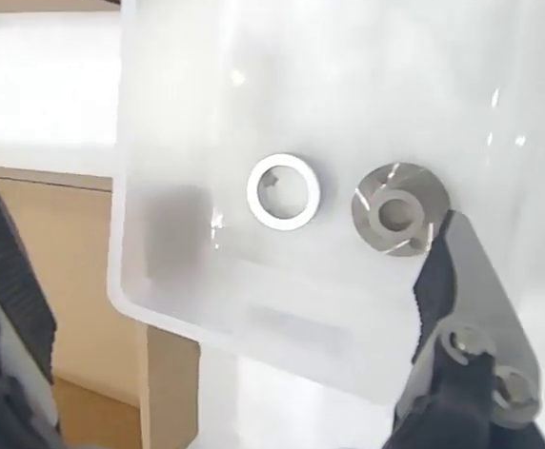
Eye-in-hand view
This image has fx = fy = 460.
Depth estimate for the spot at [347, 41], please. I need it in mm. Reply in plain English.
The depth is 276 mm.
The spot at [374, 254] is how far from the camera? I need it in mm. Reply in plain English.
295 mm.
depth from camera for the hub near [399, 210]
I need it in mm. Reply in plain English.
Close to 270 mm.
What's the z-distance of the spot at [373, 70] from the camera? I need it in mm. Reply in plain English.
The depth is 275 mm.
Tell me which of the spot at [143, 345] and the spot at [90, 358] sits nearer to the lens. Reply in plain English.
The spot at [143, 345] is closer to the camera.
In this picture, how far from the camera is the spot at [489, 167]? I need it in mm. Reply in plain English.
Around 268 mm.
